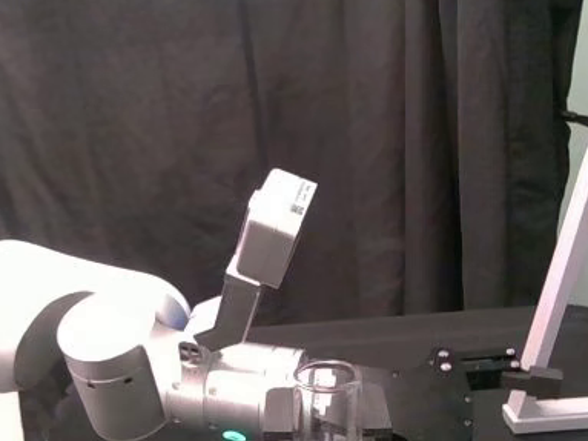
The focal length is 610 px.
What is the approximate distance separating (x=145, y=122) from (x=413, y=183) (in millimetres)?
560

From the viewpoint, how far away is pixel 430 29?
3.043 feet

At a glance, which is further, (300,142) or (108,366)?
(300,142)

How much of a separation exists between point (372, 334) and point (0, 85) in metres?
0.981

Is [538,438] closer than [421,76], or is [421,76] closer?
[538,438]

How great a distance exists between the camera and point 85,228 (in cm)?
129.5

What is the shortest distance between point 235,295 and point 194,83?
3.071ft

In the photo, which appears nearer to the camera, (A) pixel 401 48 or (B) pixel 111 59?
(A) pixel 401 48

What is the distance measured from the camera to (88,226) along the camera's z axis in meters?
1.293

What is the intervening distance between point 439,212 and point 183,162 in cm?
52.9

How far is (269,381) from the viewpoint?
1.143 feet

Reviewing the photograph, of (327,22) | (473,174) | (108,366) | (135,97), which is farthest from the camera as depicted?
(135,97)

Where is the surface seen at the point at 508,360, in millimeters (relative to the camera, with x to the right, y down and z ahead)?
(129, 83, 366)

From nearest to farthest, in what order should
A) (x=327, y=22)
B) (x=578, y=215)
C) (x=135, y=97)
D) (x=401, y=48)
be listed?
1. (x=578, y=215)
2. (x=401, y=48)
3. (x=327, y=22)
4. (x=135, y=97)

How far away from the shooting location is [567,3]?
0.990 m

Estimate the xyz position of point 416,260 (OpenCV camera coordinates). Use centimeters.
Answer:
(20.5, 6.6, 101.7)

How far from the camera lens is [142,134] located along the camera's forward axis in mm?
1216

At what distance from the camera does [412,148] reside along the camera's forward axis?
0.971 meters

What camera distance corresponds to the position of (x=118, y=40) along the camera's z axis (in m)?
1.172

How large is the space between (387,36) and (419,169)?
0.251 m

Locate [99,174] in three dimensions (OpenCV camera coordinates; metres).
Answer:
(-0.406, -0.097, 1.252)

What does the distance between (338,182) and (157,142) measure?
14.72 inches

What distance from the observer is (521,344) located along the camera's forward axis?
24.89 inches
